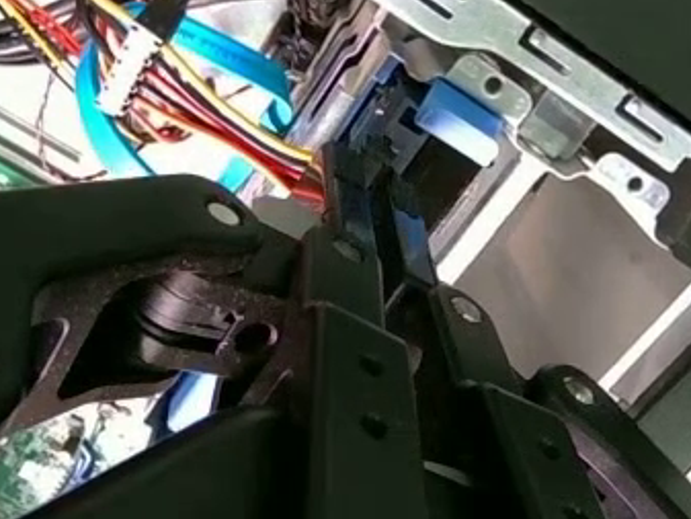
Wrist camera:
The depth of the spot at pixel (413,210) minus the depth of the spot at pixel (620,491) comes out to 40 mm.
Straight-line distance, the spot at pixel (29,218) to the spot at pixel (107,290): 12 mm.
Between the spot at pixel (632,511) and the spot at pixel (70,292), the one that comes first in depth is the spot at pixel (70,292).
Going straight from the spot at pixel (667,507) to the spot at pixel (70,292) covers 80 mm.
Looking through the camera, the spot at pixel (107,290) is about 94 mm away.
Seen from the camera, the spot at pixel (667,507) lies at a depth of 107 mm.
